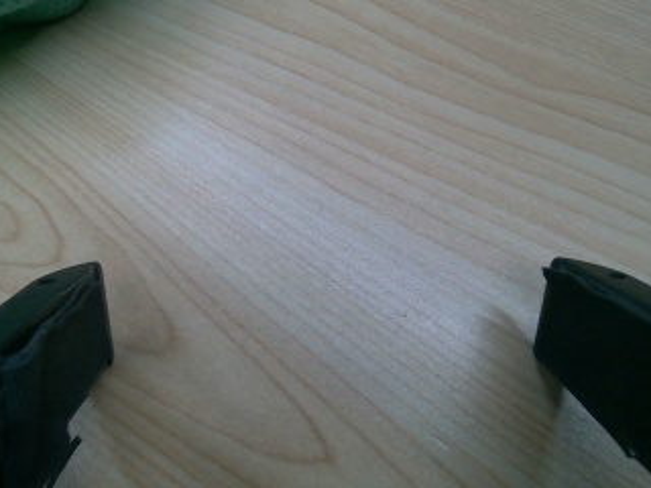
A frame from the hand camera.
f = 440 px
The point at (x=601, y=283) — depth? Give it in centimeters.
Looks like 7.8 cm.
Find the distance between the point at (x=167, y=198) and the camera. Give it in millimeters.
Looks like 128 mm.
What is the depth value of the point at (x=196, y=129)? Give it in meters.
Estimated at 0.139 m.
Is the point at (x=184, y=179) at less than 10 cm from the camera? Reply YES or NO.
NO.
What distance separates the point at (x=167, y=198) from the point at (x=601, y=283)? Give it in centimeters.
approx 10.7 cm
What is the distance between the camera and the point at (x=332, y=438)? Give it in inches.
Estimated at 4.1 in.
